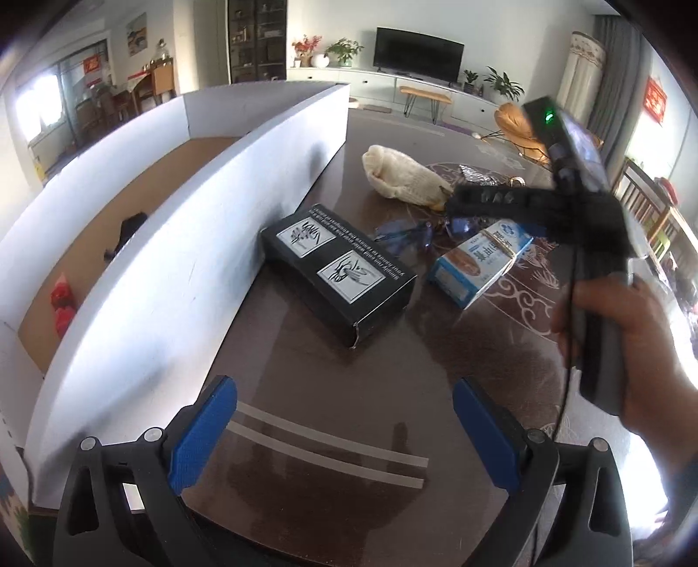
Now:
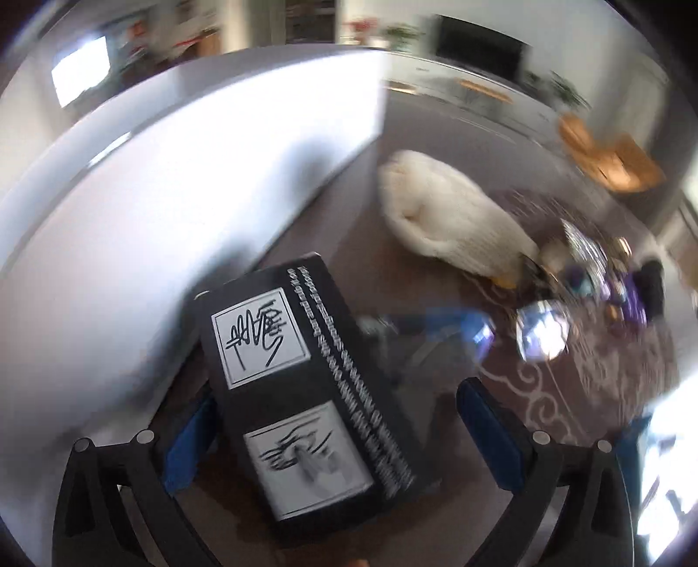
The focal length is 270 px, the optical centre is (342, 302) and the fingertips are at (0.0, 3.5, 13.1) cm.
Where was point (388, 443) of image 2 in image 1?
[385, 261]
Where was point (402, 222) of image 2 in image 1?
[375, 178]
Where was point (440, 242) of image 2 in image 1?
[396, 187]
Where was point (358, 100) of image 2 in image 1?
[335, 119]
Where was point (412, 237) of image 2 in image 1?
[381, 185]
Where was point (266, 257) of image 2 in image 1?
[296, 211]
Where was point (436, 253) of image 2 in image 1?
[395, 194]
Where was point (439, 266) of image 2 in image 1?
[398, 204]
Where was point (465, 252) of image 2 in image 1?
[410, 192]
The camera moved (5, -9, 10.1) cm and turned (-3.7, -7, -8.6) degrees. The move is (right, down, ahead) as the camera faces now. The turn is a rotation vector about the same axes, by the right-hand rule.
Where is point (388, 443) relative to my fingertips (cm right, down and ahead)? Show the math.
Match in image 1: (385, 261)
Lens distortion: too large to triangulate
Depth by eye ≈ 8.1 cm
Right of the camera ≈ 1.5 cm
Down from the camera ≈ 4.7 cm
From the fingertips = (right, down, depth) - fingertips = (1.5, 4.7, 8.1) - (0.0, 3.5, 13.1) = (1.5, 1.2, -5.0) cm
Between the fingers? no
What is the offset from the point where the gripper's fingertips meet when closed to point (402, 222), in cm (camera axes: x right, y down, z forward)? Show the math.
Match in image 1: (375, 178)
Lens distortion: too large to triangulate
Depth by eye ≈ 13.9 cm
Right of the camera ≈ 3.3 cm
Down from the camera ≈ -4.4 cm
From the fingertips = (right, down, depth) - fingertips = (3.3, -4.4, 13.9) - (0.0, 3.5, 13.1) = (3.3, -7.9, 0.8) cm
Between the fingers? no
